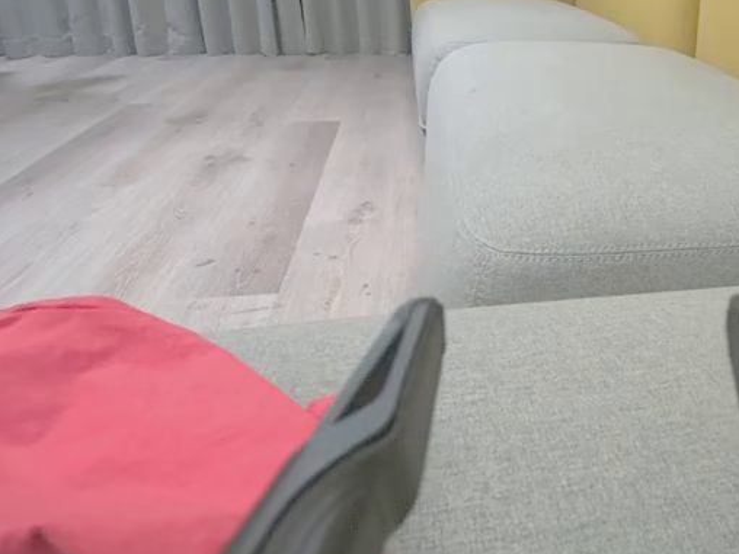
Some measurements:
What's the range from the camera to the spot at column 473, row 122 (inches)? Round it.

34 inches.

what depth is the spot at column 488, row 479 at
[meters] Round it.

0.26 meters.

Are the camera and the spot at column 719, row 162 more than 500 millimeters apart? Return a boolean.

True

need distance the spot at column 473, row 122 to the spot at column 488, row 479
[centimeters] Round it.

67 centimeters.

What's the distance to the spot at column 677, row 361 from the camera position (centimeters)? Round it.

31 centimeters.

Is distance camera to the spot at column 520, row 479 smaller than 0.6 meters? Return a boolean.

True

